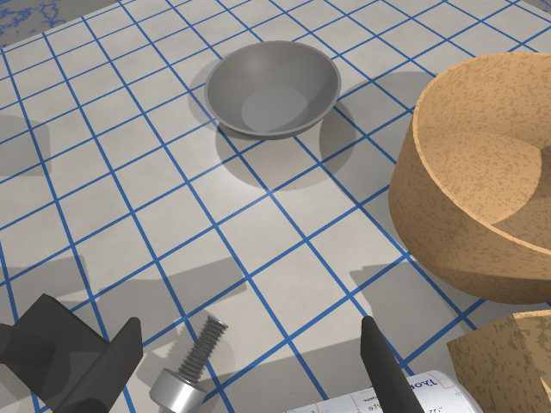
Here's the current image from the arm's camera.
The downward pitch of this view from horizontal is 59°.
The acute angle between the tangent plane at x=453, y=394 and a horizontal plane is 40°.
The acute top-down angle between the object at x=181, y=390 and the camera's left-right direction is 63°.
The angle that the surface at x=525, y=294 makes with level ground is 89°.
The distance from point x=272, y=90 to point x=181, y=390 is 27.0 cm.
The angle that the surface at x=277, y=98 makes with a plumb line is 90°.
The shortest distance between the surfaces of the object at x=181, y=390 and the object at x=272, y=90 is 14.1 cm.
